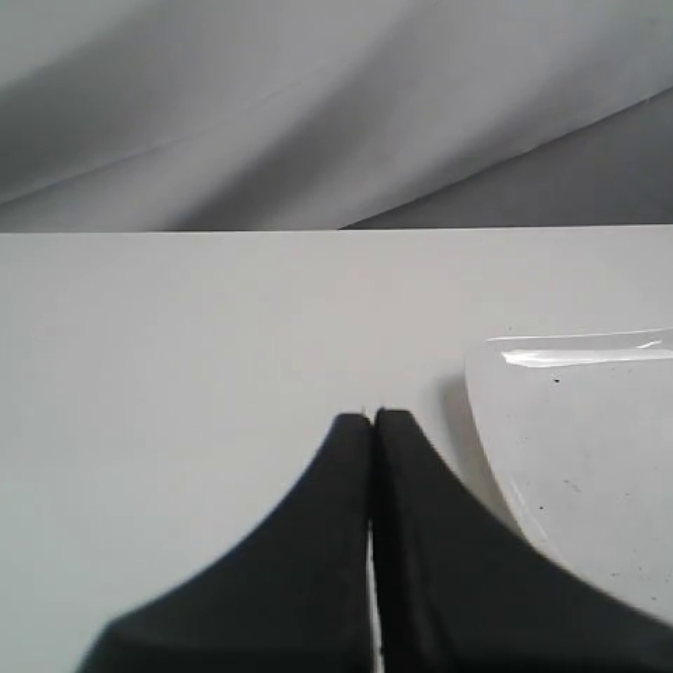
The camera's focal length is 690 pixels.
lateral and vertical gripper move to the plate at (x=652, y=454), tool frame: 15.4 cm to the right, 13.7 cm down
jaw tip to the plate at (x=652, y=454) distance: 30.5 cm
